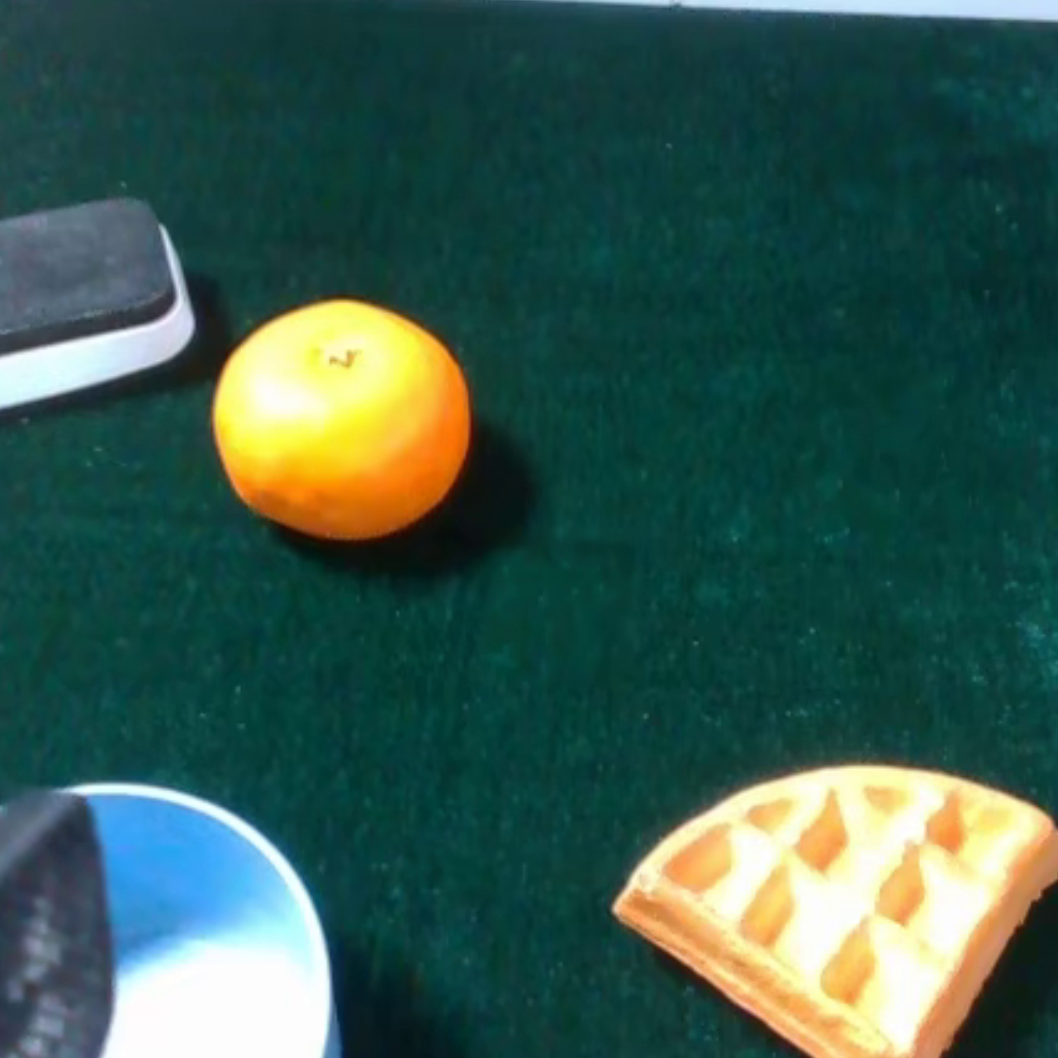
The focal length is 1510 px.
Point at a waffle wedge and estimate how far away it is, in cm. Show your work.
Pixel: (856, 910)
Edges: (715, 805), (986, 975)
Span in the image = sqrt((986 - 715)^2 + (975 - 805)^2) = 320 px
Actual span ≈ 7.5 cm
Distance = focal length * actual span / span in the image = 1510 * 7.5 / 320 = 35.4 cm
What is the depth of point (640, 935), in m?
0.39
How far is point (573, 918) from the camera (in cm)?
39.2
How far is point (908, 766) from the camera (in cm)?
42.2
